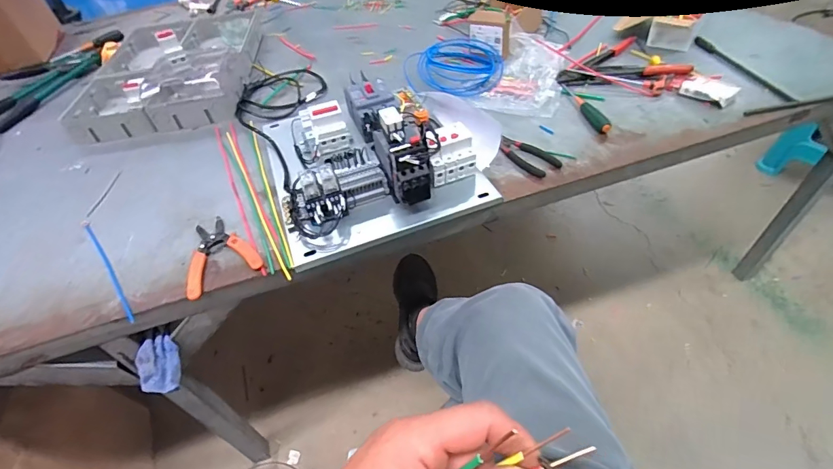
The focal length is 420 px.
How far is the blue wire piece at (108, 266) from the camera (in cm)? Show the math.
Edge pixels: (85, 220), (134, 322)
Actual span ~ 17.2 cm
Span in pixels = sqrt((134 - 85)**2 + (322 - 220)**2) = 113 px
Depth = focal length * actual span / span in pixels = 420 * 17.2 / 113 = 63.9 cm
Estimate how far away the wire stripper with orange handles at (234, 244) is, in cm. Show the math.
Edge pixels: (185, 294), (262, 259)
Actual span ~ 12.7 cm
Span in pixels = sqrt((262 - 185)**2 + (294 - 259)**2) = 85 px
Depth = focal length * actual span / span in pixels = 420 * 12.7 / 85 = 62.8 cm
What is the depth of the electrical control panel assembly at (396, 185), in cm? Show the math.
Edge pixels: (276, 194), (496, 121)
Actual span ~ 39.3 cm
Span in pixels = sqrt((496 - 276)**2 + (194 - 121)**2) = 232 px
Depth = focal length * actual span / span in pixels = 420 * 39.3 / 232 = 71.1 cm
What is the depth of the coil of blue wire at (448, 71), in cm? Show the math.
Edge pixels: (405, 60), (502, 73)
Actual span ~ 21.9 cm
Span in pixels = sqrt((502 - 405)**2 + (73 - 60)**2) = 98 px
Depth = focal length * actual span / span in pixels = 420 * 21.9 / 98 = 93.9 cm
